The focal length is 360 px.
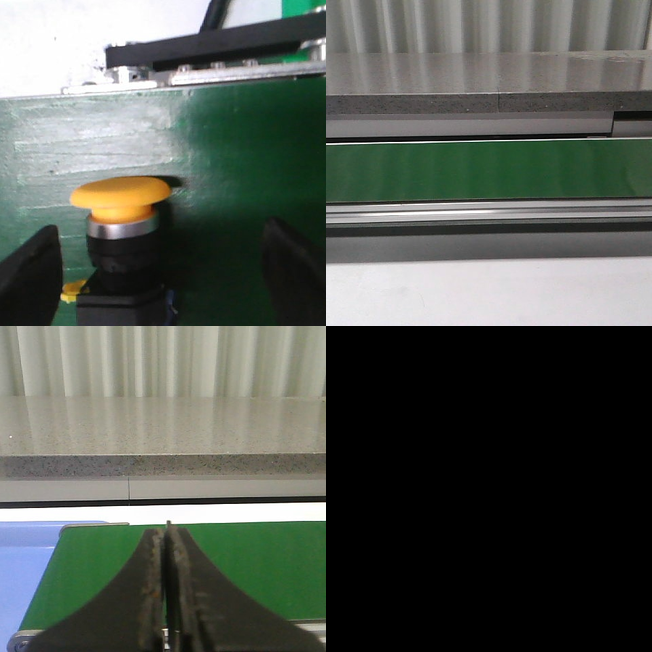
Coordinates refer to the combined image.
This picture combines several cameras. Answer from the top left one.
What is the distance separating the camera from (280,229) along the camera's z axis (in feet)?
0.343

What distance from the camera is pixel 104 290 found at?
14.4 centimetres

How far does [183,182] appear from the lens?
161 millimetres

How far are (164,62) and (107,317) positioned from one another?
118 mm

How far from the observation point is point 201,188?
0.160 metres

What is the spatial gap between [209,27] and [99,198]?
12.8cm

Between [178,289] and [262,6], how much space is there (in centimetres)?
16.9

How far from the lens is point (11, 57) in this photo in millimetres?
239

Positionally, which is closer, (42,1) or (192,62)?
(192,62)

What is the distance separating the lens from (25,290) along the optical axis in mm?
87

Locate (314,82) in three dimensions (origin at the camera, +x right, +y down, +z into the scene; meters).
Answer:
(0.064, -0.034, 0.151)

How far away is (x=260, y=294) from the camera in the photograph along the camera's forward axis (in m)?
0.159

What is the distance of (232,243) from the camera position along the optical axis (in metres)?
0.160

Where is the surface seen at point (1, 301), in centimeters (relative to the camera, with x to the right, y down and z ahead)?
(-3.4, 2.9, 7.5)

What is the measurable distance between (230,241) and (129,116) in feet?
0.237

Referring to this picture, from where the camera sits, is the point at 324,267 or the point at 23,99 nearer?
the point at 324,267

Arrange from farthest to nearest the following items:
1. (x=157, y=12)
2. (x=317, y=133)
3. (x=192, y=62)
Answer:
(x=157, y=12)
(x=192, y=62)
(x=317, y=133)
